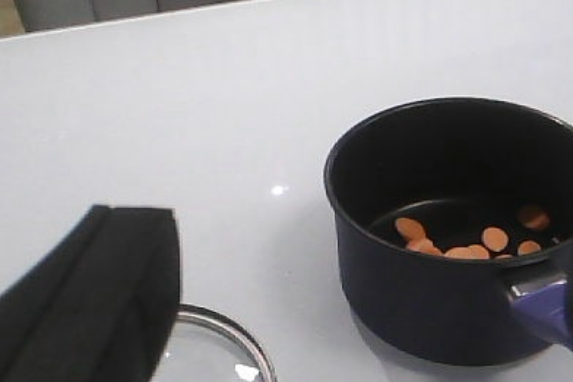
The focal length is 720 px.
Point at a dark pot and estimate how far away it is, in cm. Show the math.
Location: (456, 164)
Endpoints: (394, 344), (504, 103)
Apparent size = √((504 - 394)² + (344 - 103)²) = 265 px
True size ≈ 17.2 cm
Depth = focal length × true size / apparent size = 720 × 17.2 / 265 = 46.7 cm
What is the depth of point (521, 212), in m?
0.506
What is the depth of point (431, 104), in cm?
49.7
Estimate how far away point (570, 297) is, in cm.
11.3
